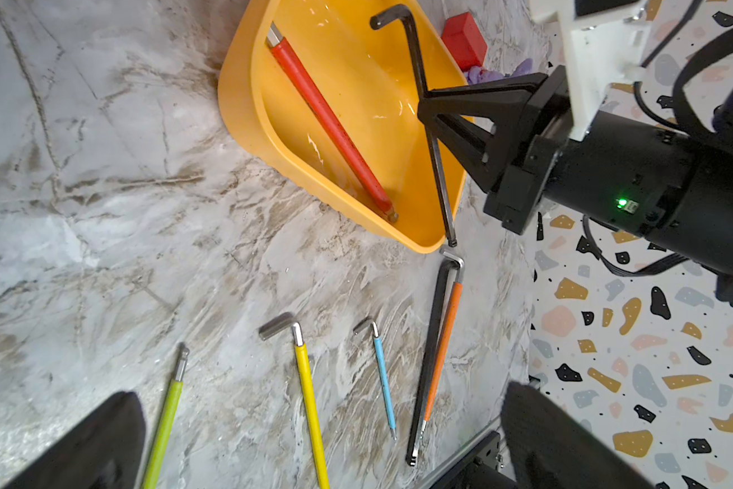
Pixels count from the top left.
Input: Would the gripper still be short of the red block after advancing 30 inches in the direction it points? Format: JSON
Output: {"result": false}
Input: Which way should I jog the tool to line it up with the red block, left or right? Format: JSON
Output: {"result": "right"}
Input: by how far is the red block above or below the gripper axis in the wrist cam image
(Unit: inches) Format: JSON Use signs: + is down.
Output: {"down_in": -1.7}
